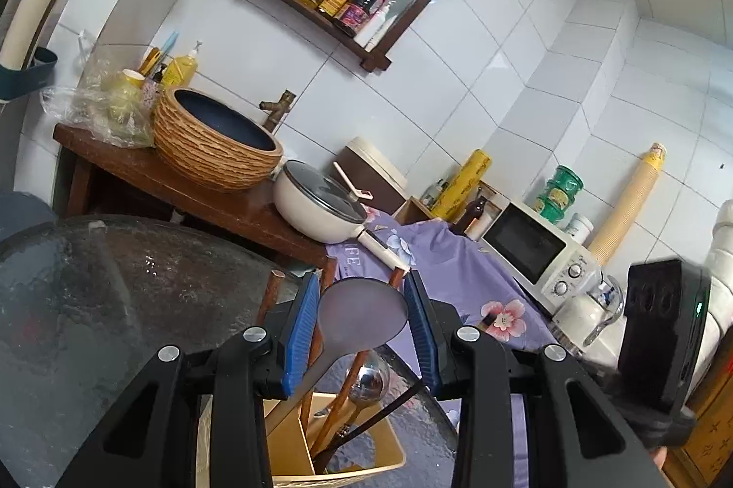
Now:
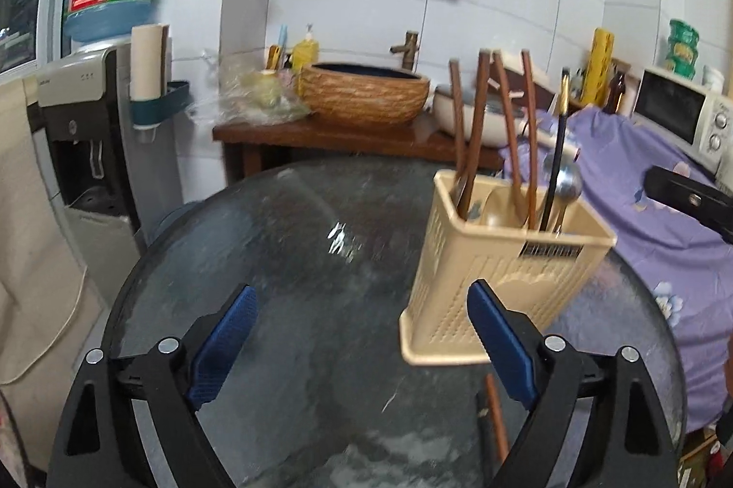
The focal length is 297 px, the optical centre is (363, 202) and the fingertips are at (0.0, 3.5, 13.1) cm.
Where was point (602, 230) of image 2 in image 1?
[397, 452]
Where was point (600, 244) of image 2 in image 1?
[384, 466]
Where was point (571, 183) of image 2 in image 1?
[376, 374]
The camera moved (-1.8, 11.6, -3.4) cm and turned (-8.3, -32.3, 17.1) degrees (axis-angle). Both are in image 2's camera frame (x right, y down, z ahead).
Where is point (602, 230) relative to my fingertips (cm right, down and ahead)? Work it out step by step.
Same point in image 1: (397, 452)
Lens distortion: too large to triangulate
Depth by eye ≈ 17.7 cm
Right of the camera ≈ 18.9 cm
Down from the camera ≈ 2.2 cm
From the fingertips = (right, down, depth) − fingertips = (18.9, 2.2, 17.7) − (0.0, 3.5, 13.1) = (18.9, -1.3, 4.6) cm
Between the fingers? no
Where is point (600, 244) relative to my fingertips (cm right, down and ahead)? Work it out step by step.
Same point in image 1: (384, 466)
Lens distortion: too large to triangulate
Depth by eye ≈ 15.9 cm
Right of the camera ≈ 16.8 cm
Down from the camera ≈ 3.0 cm
From the fingertips = (right, down, depth) − fingertips = (16.8, 3.0, 15.9) − (0.0, 3.5, 13.1) = (16.8, -0.5, 2.8) cm
Between the fingers? no
